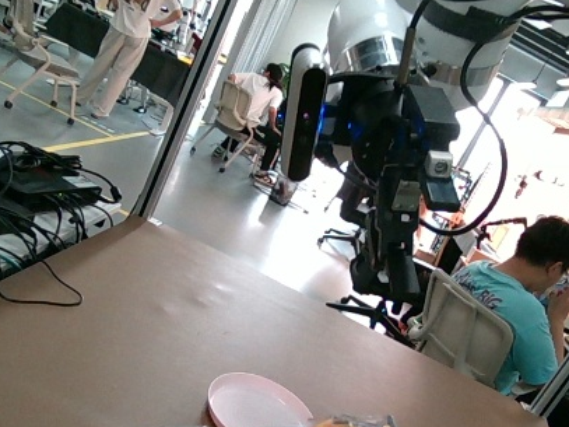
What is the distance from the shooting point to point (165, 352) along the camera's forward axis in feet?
3.043

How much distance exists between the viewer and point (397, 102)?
0.442 m

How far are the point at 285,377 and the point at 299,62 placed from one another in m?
0.716

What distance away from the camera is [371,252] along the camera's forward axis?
1.605 feet

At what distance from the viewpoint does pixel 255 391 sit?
0.907 m

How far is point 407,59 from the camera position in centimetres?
44.5

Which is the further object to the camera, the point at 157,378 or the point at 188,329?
the point at 188,329

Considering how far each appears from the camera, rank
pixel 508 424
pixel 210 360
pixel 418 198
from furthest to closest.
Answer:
pixel 508 424 → pixel 210 360 → pixel 418 198

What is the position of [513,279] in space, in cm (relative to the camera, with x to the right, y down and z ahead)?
(86.5, 24.7, 198.2)

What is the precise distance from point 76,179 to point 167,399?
31.03 inches

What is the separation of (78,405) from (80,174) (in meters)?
0.869

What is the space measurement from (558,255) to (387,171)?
1832mm

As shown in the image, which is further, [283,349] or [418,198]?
[283,349]

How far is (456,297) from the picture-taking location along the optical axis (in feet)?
6.393

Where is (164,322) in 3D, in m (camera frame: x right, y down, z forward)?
(-0.226, 0.207, 1.020)

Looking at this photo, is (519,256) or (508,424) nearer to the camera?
(508,424)

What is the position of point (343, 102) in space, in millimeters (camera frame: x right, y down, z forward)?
(50, -92, 465)

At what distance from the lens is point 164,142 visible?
1489 millimetres

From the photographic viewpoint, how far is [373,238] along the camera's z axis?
0.483 m

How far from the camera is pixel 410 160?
16.84 inches

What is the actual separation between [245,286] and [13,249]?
0.542 metres

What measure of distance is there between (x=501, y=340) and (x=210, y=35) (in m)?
1.363

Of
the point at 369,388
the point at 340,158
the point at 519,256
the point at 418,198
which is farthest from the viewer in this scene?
the point at 519,256
